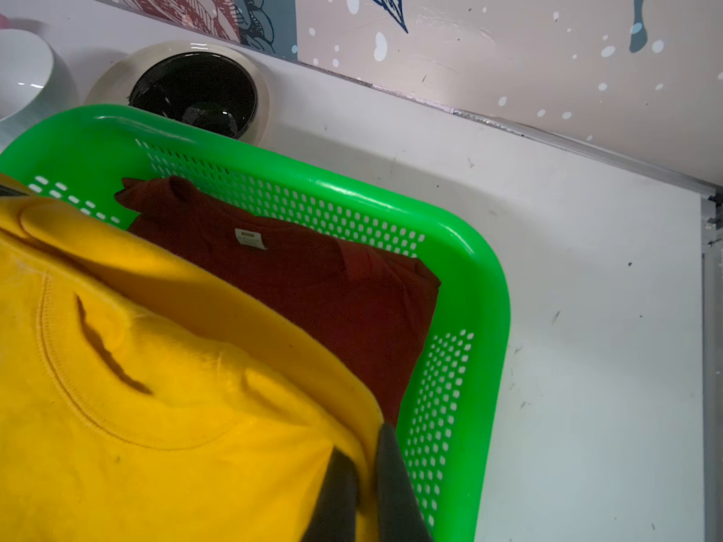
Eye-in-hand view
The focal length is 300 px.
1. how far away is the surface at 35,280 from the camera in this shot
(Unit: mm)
Roughly 153 mm from the viewpoint.
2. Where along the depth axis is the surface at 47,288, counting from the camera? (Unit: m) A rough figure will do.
The depth is 0.15 m.
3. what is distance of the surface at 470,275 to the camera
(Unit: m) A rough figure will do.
0.21 m, roughly.
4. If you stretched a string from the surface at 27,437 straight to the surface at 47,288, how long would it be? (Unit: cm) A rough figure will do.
~7 cm
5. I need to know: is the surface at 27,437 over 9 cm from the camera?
yes
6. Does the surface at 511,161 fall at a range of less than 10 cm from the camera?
no
